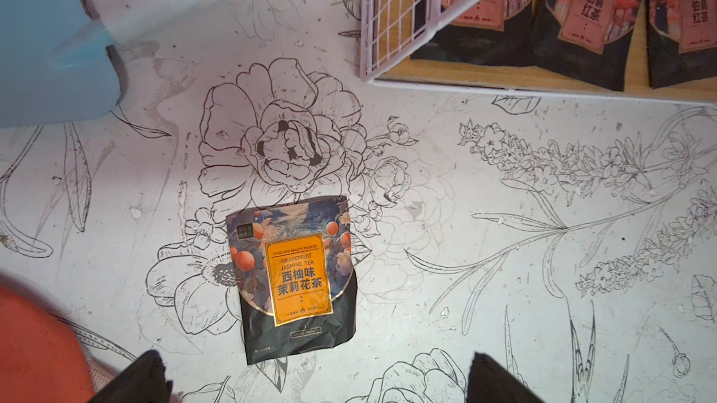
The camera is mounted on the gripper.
Hey, can you tell me whether the eighth tea bag at column 692, row 23 is to the left of the gripper?
1) No 2) Yes
1

To avoid the eighth tea bag at column 692, row 23, does the gripper need to move down or up in the image?
1) down 2) up
1

Getting the pale blue trowel to the eighth tea bag at column 692, row 23 means moving it which way on screen, right or left?
1) right 2) left
1

